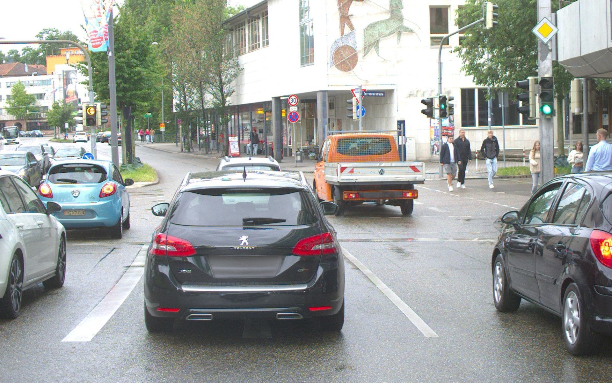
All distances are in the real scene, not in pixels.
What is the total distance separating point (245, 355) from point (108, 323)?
7.09 ft

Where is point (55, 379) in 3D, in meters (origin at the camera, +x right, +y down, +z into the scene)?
(-1.78, 1.36, 7.82)

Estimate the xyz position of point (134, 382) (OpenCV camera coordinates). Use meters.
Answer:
(-1.20, 1.37, 7.72)

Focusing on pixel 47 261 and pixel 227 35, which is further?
pixel 227 35

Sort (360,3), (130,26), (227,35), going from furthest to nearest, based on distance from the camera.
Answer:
(227,35)
(360,3)
(130,26)

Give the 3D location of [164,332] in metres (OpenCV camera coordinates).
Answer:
(-1.14, 1.17, 8.93)

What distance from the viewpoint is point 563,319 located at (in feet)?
30.6

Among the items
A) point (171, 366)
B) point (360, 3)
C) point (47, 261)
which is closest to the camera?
point (171, 366)

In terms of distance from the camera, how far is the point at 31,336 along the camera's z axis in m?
9.64

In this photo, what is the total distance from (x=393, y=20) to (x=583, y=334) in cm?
4793

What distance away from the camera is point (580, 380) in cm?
788

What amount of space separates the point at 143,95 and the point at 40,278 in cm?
3719

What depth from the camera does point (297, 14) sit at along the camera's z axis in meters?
60.3

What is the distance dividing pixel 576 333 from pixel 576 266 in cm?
82

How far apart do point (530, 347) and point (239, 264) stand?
2568mm

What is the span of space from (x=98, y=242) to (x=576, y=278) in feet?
42.7

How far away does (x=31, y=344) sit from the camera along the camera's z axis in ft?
31.0

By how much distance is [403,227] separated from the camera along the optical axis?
895 inches

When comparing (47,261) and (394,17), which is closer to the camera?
(47,261)

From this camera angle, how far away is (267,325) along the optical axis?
28.9ft

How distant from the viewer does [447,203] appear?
29336mm

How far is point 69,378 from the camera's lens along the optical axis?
786 centimetres

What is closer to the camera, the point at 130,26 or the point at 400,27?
the point at 130,26
